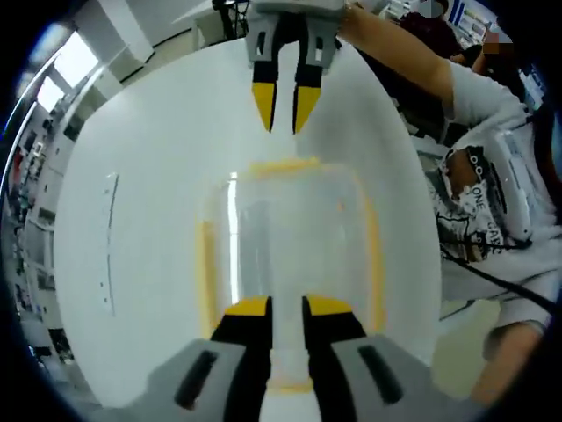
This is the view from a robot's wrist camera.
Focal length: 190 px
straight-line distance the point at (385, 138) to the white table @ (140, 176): 41.9 cm
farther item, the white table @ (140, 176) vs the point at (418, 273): the white table @ (140, 176)
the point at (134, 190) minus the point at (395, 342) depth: 8.5 cm
